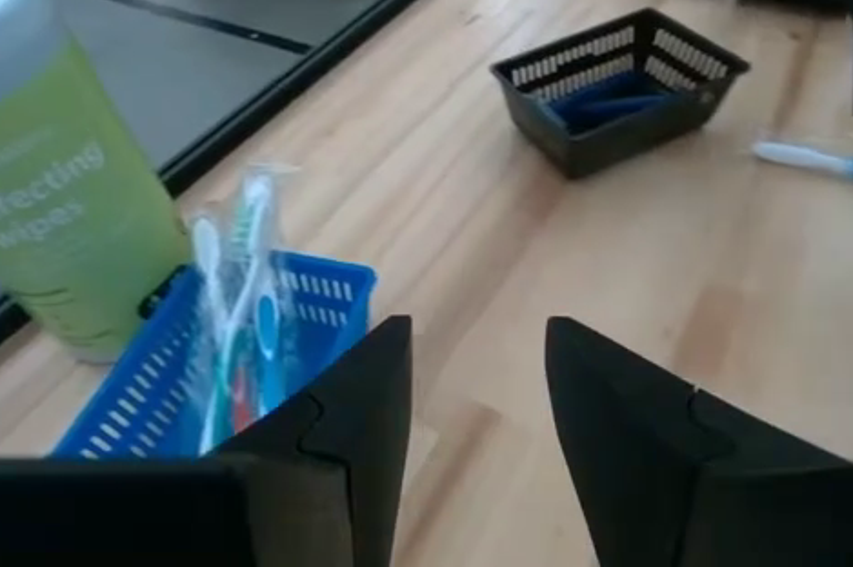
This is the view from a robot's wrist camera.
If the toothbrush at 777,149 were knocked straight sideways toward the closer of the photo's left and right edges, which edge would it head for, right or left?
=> right
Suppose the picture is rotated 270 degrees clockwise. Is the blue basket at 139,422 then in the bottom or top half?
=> bottom
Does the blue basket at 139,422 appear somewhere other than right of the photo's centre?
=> yes
